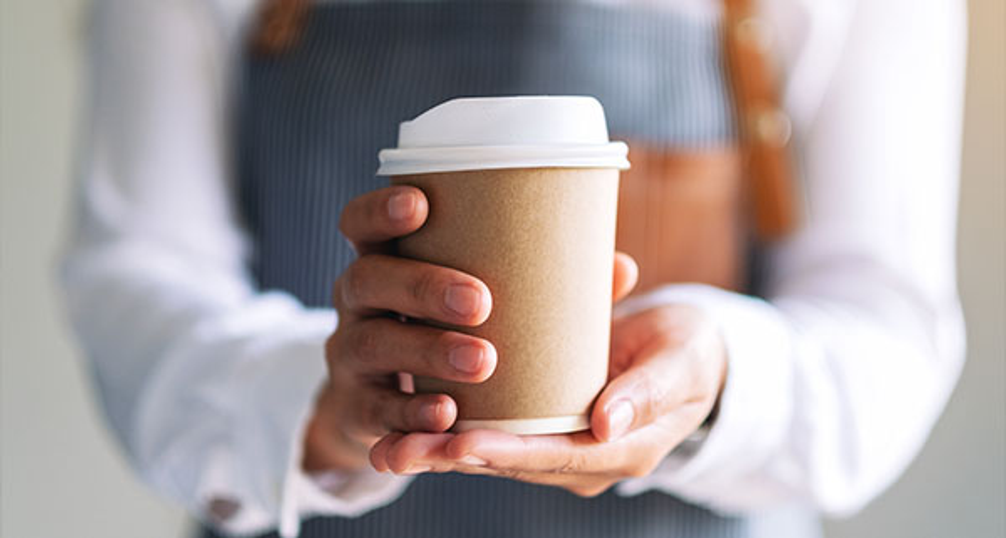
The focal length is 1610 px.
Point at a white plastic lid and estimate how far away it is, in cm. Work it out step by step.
Location: (505, 136)
Opposite edges: (378, 156), (622, 143)
Span in pixels = √((622 − 378)² + (156 − 143)²) = 244 px
Physical span ≈ 8.2 cm
Distance from the camera = focal length × physical span ÷ span in pixels = 1610 × 8.2 ÷ 244 = 54.1 cm
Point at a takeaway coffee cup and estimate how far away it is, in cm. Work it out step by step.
Location: (522, 245)
Opposite edges: (498, 98), (549, 429)
Span in pixels = √((549 − 498)² + (429 − 98)²) = 335 px
Physical span ≈ 11.6 cm
Distance from the camera = focal length × physical span ÷ span in pixels = 1610 × 11.6 ÷ 335 = 55.7 cm
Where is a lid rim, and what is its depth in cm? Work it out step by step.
Location: (498, 158)
Opposite edges: (381, 161), (626, 155)
Span in pixels = √((626 − 381)² + (161 − 155)²) = 245 px
Physical span ≈ 8.2 cm
Distance from the camera = focal length × physical span ÷ span in pixels = 1610 × 8.2 ÷ 245 = 53.9 cm
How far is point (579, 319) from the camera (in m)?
0.573
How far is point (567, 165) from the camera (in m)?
0.547
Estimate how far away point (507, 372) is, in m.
0.566
